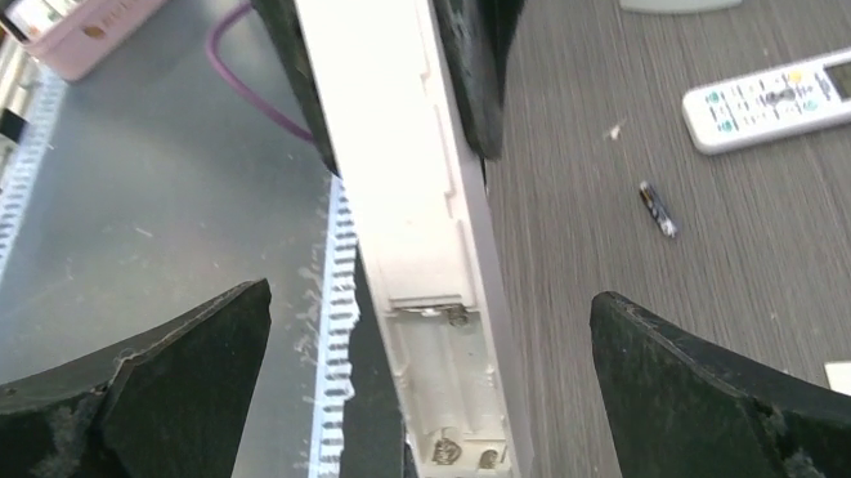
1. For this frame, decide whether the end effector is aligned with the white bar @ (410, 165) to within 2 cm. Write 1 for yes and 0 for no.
0
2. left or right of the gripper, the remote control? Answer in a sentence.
Relative to the gripper, the remote control is on the right.
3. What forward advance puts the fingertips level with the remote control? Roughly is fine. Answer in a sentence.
Ignoring sideways offset, the remote control is ahead of the fingertips along the gripper's axis by 22 cm.
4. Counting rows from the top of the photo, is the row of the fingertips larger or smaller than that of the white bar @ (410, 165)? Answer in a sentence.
The row number is larger for the fingertips.
